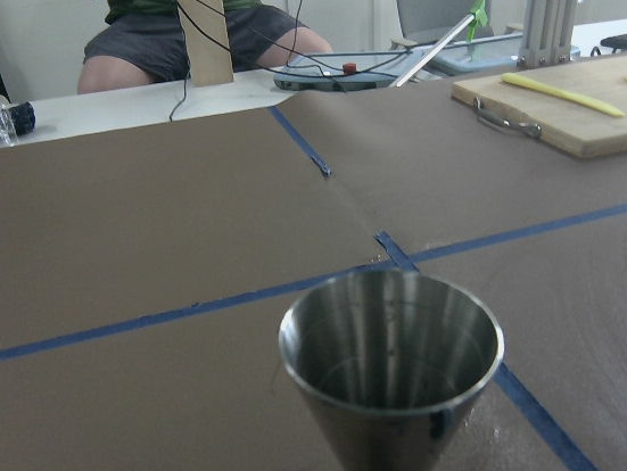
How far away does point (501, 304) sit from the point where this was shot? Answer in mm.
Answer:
301 mm
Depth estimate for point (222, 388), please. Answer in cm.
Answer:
26.2 cm
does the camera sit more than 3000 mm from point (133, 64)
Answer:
No
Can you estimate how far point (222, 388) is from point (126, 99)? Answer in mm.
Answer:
1051 mm
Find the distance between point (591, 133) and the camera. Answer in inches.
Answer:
18.5 in
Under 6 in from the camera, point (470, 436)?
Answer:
No
